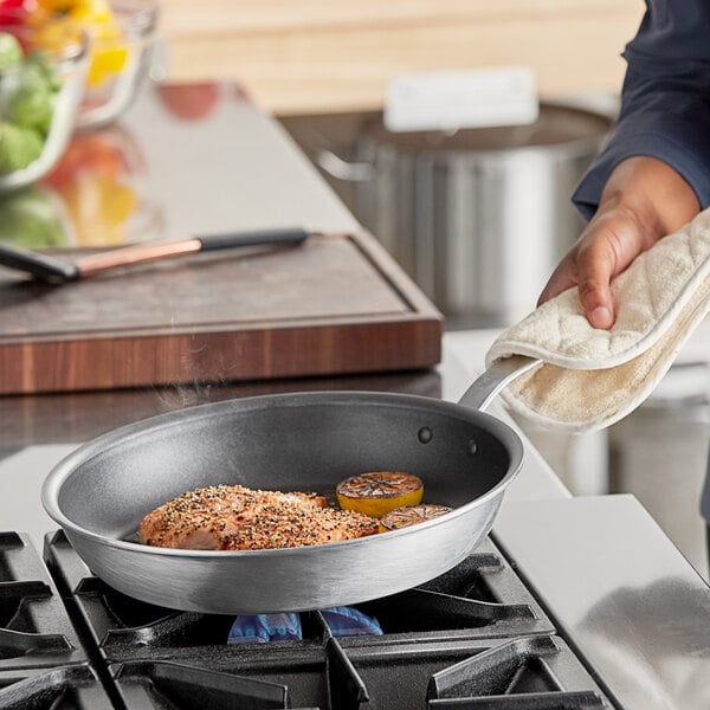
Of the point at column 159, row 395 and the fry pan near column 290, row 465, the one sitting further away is the point at column 159, row 395.
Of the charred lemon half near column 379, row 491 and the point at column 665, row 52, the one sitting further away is the point at column 665, row 52.
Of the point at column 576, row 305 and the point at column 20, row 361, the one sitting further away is the point at column 20, row 361.
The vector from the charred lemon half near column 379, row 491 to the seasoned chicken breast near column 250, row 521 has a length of 0.1 metres.
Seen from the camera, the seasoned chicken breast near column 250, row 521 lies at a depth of 1.2 metres.
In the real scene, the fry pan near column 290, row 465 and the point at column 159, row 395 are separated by 0.3 metres, point to point.
